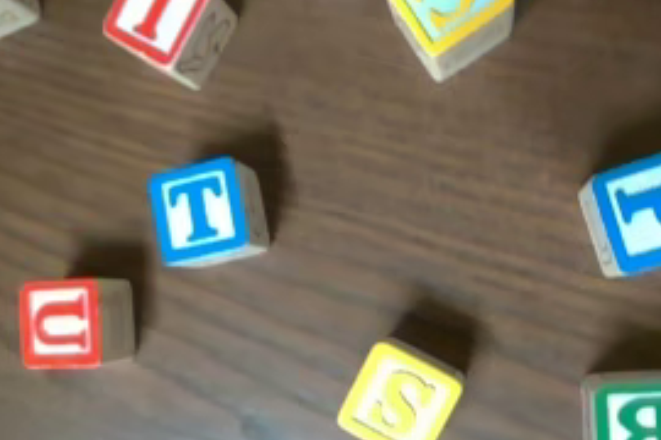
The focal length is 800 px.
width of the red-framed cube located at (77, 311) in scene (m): 0.040
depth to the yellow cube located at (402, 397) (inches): 9.6
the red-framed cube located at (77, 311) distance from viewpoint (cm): 27.3
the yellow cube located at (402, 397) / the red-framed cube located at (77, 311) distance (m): 0.113
